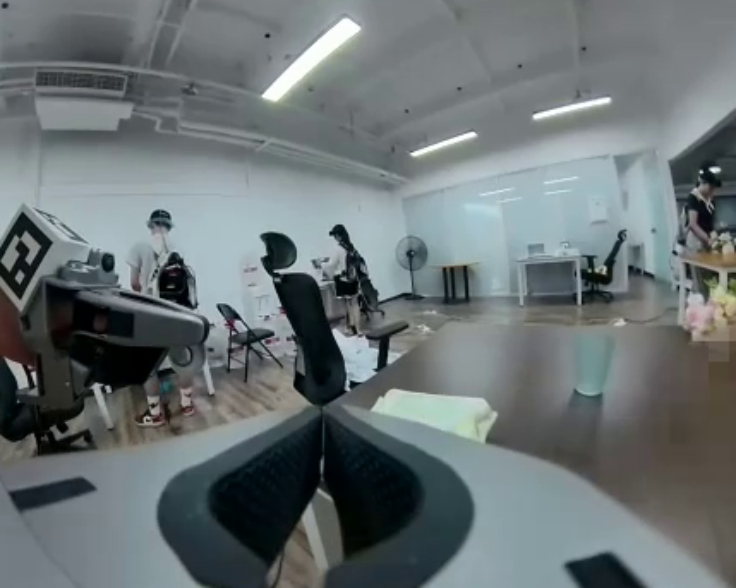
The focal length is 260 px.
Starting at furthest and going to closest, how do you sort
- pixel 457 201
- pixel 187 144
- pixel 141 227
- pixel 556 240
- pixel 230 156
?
1. pixel 457 201
2. pixel 556 240
3. pixel 230 156
4. pixel 187 144
5. pixel 141 227

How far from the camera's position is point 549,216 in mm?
4143

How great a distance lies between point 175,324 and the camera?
16.6 cm

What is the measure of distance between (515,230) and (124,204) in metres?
5.994

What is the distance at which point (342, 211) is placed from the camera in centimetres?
454.1

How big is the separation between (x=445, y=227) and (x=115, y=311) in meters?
5.699

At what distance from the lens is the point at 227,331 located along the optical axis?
8.903 feet

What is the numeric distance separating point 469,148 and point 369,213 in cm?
245.0

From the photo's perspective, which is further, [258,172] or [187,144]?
[258,172]

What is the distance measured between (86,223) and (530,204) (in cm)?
648.7

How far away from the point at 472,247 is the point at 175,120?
5300 millimetres

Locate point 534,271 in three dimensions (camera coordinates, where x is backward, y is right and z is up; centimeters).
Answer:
(-439.8, 302.5, 37.1)

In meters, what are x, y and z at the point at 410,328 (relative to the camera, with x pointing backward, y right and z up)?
(-3.702, 0.613, -0.488)

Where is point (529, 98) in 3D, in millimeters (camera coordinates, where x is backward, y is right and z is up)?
(-3523, 2923, 3279)

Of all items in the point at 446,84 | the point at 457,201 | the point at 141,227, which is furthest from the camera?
the point at 457,201

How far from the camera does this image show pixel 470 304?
463.6 centimetres

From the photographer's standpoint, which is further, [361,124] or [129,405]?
[361,124]

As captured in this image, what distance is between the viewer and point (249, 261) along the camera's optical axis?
10.397ft

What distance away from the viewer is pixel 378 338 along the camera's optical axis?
122.0 cm

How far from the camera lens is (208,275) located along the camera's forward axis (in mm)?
2741

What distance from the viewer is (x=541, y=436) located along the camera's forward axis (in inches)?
13.38

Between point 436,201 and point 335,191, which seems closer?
point 335,191

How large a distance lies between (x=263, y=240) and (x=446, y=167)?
5.096 m
